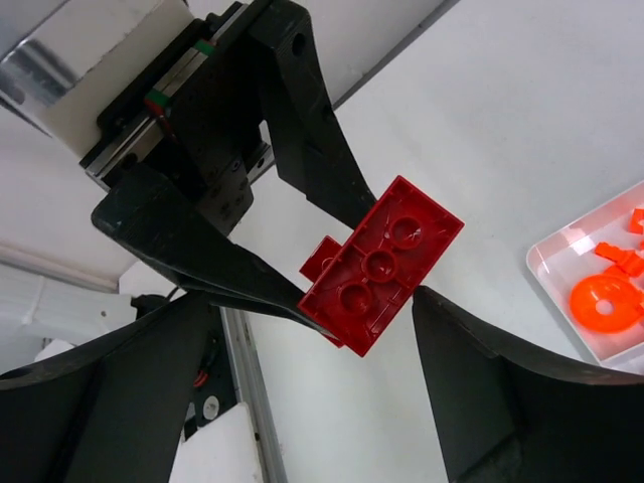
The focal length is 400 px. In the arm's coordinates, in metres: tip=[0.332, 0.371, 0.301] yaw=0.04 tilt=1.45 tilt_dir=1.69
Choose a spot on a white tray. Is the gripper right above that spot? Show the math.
White tray: pixel (559, 261)
Spot straight below the gripper: (316, 299)
Offset right in the image ~ 0.086 m
Offset up in the image ~ 0.109 m
Image right, in the arm's axes = (cos(yaw), sin(yaw)) = (cos(0.04), sin(0.04)) = (0.999, 0.040)
Image up, in the arm's axes = (-sin(yaw), cos(yaw)) = (-0.040, 0.999)
Move = offset right * image right + offset up * image up = 0.086 * (0.999, 0.040) + 0.109 * (-0.040, 0.999) = (0.082, 0.112) m
Goal = tip + move = (0.332, 0.371) + (0.082, 0.112) = (0.414, 0.483) m
Distance to move = sqrt(0.082**2 + 0.112**2) = 0.139 m
Lined up (within 0.02 m)? 0.139 >= 0.02, so no
